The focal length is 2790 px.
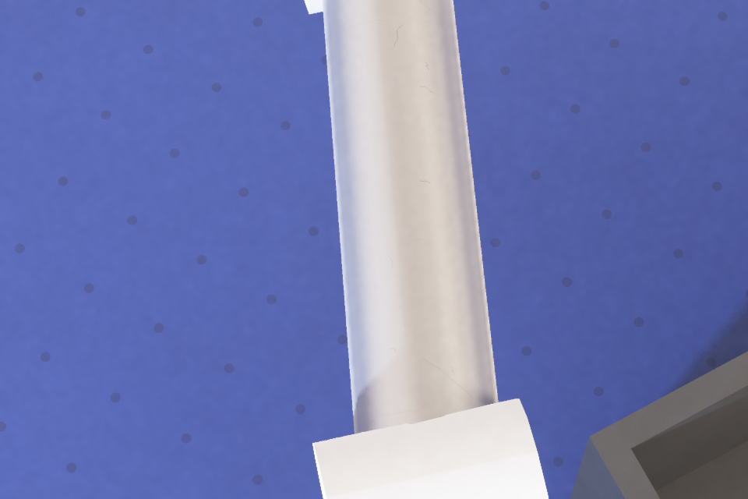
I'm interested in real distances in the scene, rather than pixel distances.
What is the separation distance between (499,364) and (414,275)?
53.0cm

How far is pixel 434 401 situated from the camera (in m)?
0.85

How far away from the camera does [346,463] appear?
0.83 m

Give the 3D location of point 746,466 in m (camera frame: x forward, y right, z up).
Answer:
(1.385, 0.185, -0.108)

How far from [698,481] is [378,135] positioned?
51.8 cm

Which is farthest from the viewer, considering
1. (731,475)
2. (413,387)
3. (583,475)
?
(731,475)

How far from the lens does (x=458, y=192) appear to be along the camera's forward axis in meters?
0.91

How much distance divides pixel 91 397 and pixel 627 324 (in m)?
0.27

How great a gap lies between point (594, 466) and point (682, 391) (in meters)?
0.06

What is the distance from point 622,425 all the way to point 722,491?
0.585 feet

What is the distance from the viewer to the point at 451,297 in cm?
87.6

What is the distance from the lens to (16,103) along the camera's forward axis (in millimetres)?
1444

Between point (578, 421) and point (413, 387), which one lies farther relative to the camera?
point (578, 421)

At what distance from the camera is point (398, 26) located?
37.04 inches

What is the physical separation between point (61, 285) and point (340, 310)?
5.61 inches

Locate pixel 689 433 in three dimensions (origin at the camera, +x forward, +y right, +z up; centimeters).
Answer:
(126.4, 14.3, -8.3)

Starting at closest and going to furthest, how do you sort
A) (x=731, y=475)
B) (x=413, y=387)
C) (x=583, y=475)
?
(x=413, y=387) < (x=583, y=475) < (x=731, y=475)

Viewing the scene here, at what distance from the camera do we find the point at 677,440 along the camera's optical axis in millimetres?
1267

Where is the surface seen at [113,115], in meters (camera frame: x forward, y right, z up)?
(1.442, -0.135, 0.069)

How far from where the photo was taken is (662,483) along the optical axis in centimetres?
137.1

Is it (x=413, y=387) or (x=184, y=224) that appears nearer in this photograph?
(x=413, y=387)

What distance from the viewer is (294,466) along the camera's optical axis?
4.559 ft
